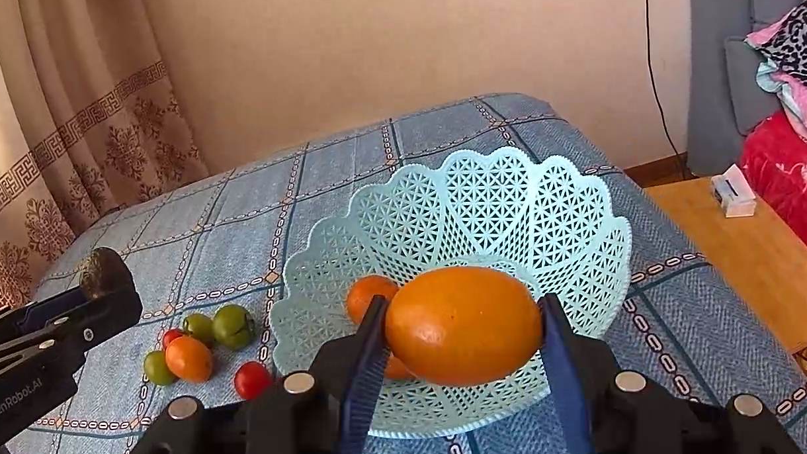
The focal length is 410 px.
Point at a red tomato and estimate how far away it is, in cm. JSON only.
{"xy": [253, 377], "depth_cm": 22.1}
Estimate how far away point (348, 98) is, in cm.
114.6
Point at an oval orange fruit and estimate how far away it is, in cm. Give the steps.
Location: (459, 323)
Endpoints: (385, 326), (541, 326)
Apparent size = 541 − 385 = 156 px
Real size ≈ 4.2 cm
Depth = focal length × real size ÷ apparent size = 410 × 4.2 ÷ 156 = 11.0 cm
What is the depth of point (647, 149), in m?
1.455
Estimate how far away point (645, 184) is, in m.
1.505
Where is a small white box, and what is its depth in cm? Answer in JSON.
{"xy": [731, 189], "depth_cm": 89.4}
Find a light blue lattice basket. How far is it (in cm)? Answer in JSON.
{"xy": [543, 222], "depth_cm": 27.9}
